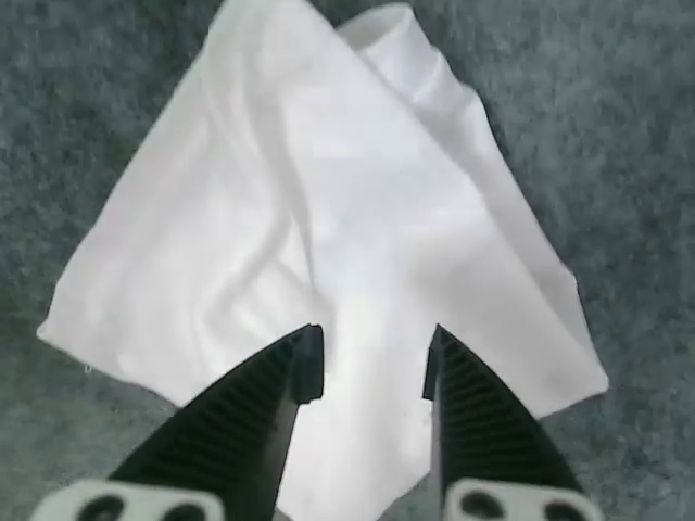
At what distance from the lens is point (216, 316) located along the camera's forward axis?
0.196 meters

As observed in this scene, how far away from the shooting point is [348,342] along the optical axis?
20.2cm

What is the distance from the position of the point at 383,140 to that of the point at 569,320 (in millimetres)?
110

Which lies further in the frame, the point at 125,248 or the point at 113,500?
the point at 125,248

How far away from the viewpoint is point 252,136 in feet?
0.563

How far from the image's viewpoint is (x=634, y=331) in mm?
211

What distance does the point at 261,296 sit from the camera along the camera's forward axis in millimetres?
196

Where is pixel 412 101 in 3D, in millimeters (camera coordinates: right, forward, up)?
(19, 171, 56)

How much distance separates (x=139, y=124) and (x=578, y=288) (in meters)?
0.181

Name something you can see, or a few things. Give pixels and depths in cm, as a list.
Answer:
- white shirt (326,207): 18.1 cm

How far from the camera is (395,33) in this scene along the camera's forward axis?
16.1 centimetres

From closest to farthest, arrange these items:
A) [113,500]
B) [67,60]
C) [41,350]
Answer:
[113,500]
[67,60]
[41,350]

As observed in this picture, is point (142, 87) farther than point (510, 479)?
Yes

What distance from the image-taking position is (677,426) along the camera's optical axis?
0.228 metres

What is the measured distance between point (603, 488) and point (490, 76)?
20.1cm

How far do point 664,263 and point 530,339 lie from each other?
2.53 inches

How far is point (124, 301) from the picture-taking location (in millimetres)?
192

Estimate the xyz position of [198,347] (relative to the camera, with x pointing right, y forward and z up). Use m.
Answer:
(-0.065, 0.199, -0.035)
